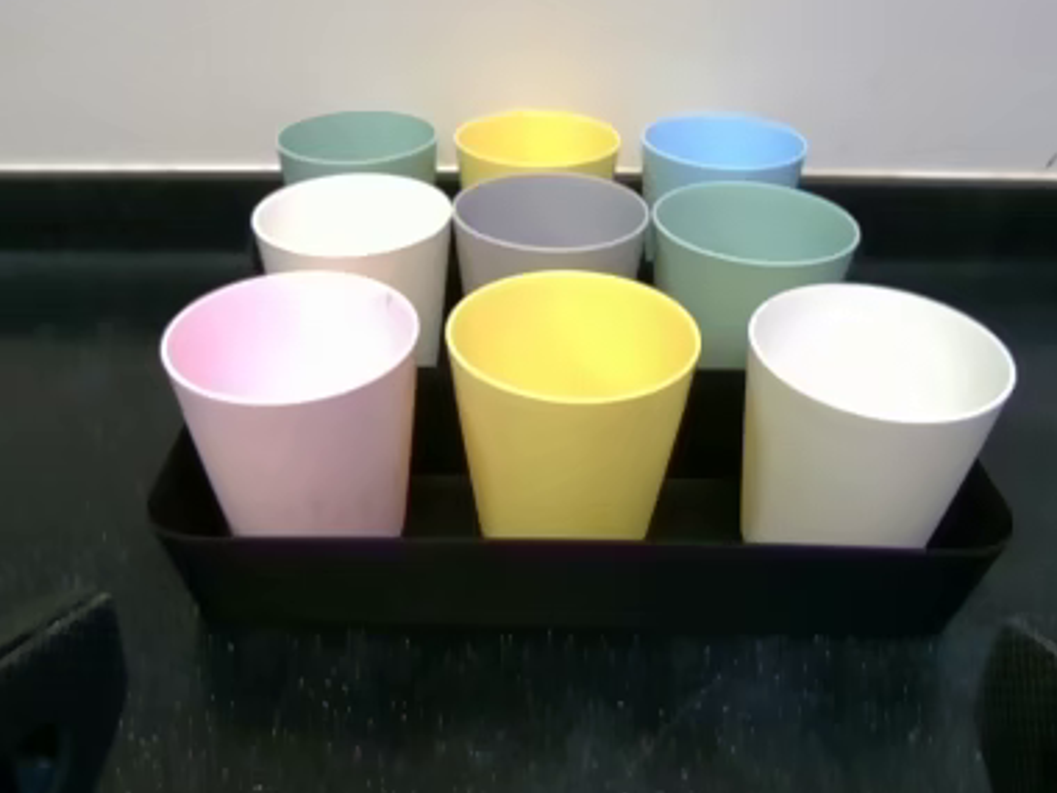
> Suppose the pink cup located at (285, 351) leans over sideways onto the yellow cup located at (574, 346). Which side of the pink cup located at (285, 351) should be propped, left or right, camera's view?
Right
> Should I advise someone starting from the pink cup located at (285, 351) to search to the right in the image for the yellow cup located at (574, 346)?
Yes
> If the camera pans steadily, which direction, left or right, keeps the black tray located at (699, 582) in view the longest?
Right
